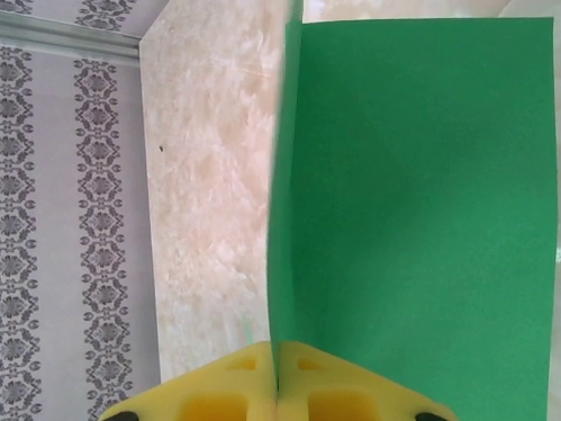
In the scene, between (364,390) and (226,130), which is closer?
(364,390)

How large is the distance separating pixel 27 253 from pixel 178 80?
1.115 ft

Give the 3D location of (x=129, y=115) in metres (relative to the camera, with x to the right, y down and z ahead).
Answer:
(-0.260, -0.164, 0.755)

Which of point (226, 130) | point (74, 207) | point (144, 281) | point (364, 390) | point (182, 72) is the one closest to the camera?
point (364, 390)

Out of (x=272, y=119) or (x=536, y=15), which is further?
(x=272, y=119)

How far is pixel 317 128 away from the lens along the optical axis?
0.156 m

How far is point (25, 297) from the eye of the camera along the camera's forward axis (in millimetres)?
643

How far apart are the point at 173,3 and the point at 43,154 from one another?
1.000 feet

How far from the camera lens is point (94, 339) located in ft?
2.261

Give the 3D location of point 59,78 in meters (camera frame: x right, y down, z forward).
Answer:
(-0.357, -0.213, 0.699)

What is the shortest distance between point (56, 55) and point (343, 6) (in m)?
0.550

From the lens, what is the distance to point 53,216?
674mm

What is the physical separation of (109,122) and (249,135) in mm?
377

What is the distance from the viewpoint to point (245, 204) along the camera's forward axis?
47.7 cm

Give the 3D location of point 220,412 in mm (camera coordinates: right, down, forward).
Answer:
(-10, 33, 73)

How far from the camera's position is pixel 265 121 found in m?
0.440

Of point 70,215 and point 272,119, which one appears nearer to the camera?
point 272,119

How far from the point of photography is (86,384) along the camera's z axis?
67.6cm

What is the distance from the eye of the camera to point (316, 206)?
0.161 metres

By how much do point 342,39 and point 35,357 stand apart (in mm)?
678

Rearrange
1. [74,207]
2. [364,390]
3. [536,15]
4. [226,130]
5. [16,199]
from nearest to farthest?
1. [364,390]
2. [536,15]
3. [226,130]
4. [16,199]
5. [74,207]

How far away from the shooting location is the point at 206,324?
0.561 meters

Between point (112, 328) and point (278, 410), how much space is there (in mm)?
711
